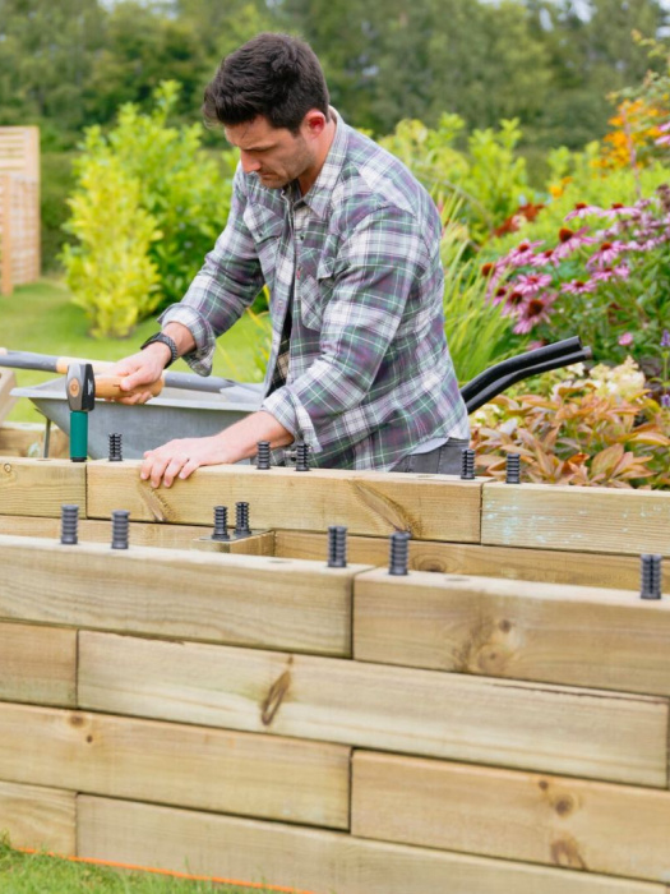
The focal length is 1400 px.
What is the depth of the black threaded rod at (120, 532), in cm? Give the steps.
Edges: (120, 509), (119, 550)
True size: about 7.6 cm
Size in the image = sqrt((120 - 119)^2 + (550 - 509)^2) = 41 px
Depth = focal length * true size / size in the image = 1400 * 7.6 / 41 = 259.5 cm
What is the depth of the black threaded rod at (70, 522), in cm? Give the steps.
Edges: (70, 504), (69, 545)
True size: about 7.9 cm
Size in the image = sqrt((70 - 69)^2 + (545 - 504)^2) = 41 px
Depth = focal length * true size / size in the image = 1400 * 7.9 / 41 = 269.8 cm
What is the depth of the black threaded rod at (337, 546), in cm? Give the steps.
Edges: (337, 525), (336, 567)
True size: about 7.7 cm
Size in the image = sqrt((337 - 336)^2 + (567 - 525)^2) = 42 px
Depth = focal length * true size / size in the image = 1400 * 7.7 / 42 = 256.7 cm
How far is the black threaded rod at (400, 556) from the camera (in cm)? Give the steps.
Edges: (400, 530), (397, 576)
True size: about 8.0 cm
Size in the image = sqrt((400 - 397)^2 + (576 - 530)^2) = 46 px
Depth = focal length * true size / size in the image = 1400 * 8.0 / 46 = 243.5 cm
